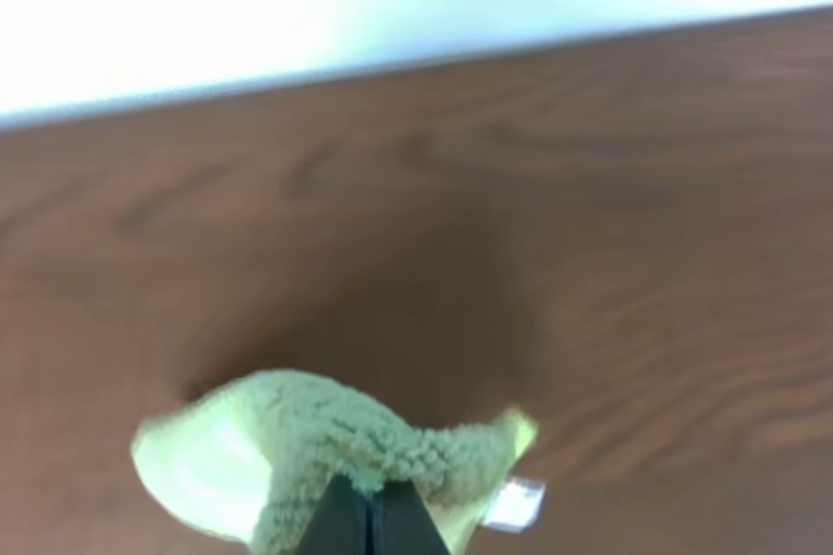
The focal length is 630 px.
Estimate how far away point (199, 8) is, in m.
0.451
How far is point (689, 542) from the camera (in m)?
0.415
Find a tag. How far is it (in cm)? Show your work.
Pixel: (513, 507)
Edge pixels: (506, 530), (521, 479)
Size in the image = √((521 − 506)² + (530 − 479)²) = 53 px
Real size ≈ 3.5 cm
Depth = focal length × real size ÷ size in the image = 630 × 3.5 ÷ 53 = 41.6 cm
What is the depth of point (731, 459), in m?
0.431
